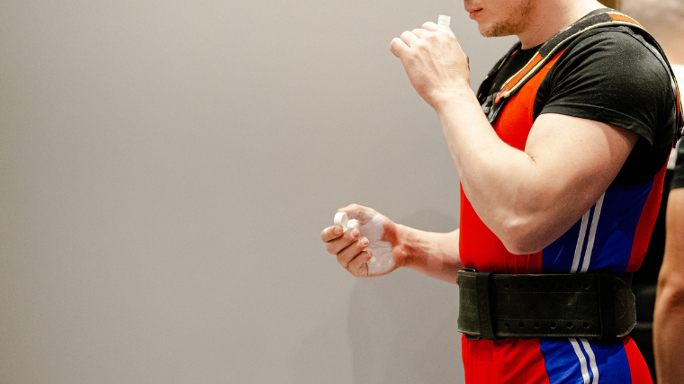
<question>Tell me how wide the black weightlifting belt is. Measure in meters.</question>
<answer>0.094 meters</answer>
